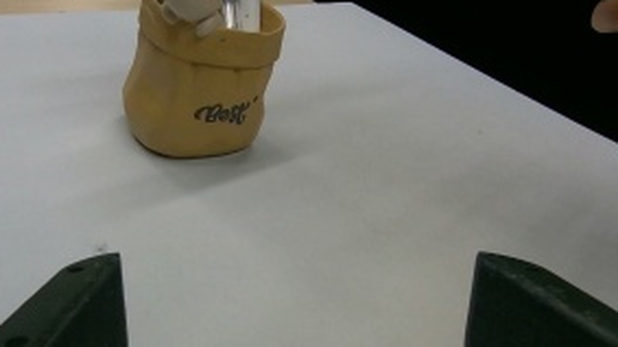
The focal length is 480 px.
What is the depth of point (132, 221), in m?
0.23
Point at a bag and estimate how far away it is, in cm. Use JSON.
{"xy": [197, 79], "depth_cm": 24.3}
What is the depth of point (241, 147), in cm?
29.1
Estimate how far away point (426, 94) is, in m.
0.46
